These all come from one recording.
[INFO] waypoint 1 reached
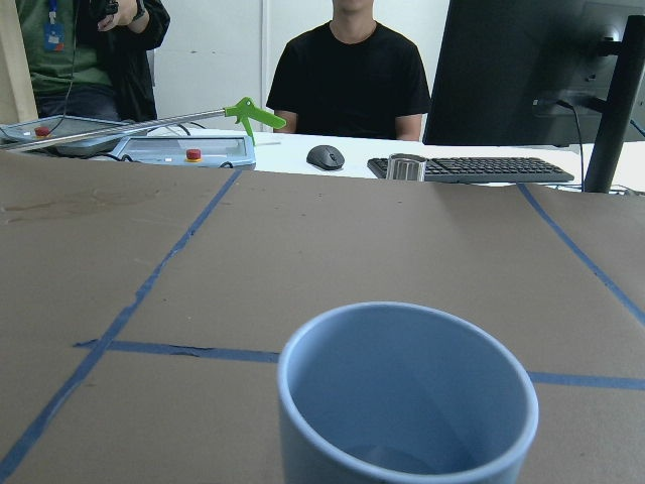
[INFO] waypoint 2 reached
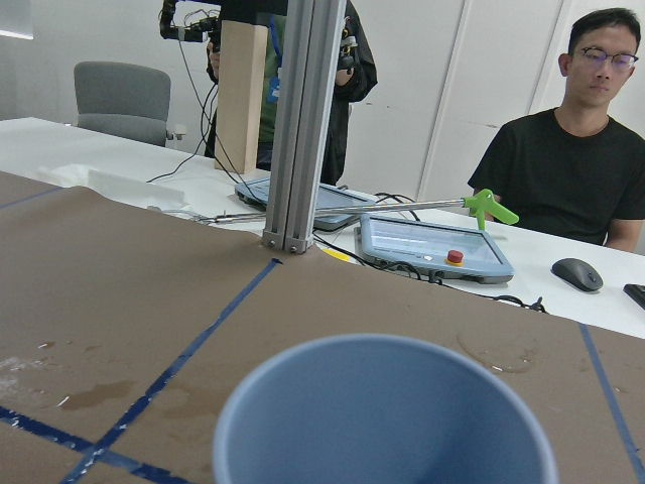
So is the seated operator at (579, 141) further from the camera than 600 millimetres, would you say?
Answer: Yes
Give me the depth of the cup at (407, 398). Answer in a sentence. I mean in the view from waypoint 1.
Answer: Measured from the camera, the cup at (407, 398) is 185 millimetres away.
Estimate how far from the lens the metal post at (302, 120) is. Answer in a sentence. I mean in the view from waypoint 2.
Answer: Relative to the camera, the metal post at (302, 120) sits at a depth of 582 millimetres.
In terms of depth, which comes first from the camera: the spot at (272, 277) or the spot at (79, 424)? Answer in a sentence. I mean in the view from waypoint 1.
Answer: Comparing the spot at (272, 277) and the spot at (79, 424), the smaller distance from the camera belongs to the spot at (79, 424).
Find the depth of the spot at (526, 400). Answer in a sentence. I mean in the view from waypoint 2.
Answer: From the look of it, the spot at (526, 400) is 441 millimetres from the camera.
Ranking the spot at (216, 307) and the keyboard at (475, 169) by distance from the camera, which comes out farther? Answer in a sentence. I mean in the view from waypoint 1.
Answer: Of the pair the spot at (216, 307) and the keyboard at (475, 169), the one farther out is the keyboard at (475, 169).
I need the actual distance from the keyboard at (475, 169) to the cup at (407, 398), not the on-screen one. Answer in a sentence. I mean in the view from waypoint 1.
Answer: The real-world distance between the keyboard at (475, 169) and the cup at (407, 398) is approximately 921 millimetres.
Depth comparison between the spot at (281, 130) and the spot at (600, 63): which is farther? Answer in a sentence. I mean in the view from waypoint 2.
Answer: Of the spot at (281, 130) and the spot at (600, 63), the camera is farther from the spot at (600, 63).
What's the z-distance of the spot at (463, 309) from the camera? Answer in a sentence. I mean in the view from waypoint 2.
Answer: The camera is separated from the spot at (463, 309) by 586 millimetres.
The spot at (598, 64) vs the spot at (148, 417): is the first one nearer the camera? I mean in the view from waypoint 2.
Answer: No
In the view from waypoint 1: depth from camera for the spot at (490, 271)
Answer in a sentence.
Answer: The spot at (490, 271) appears at a camera distance of 429 millimetres.
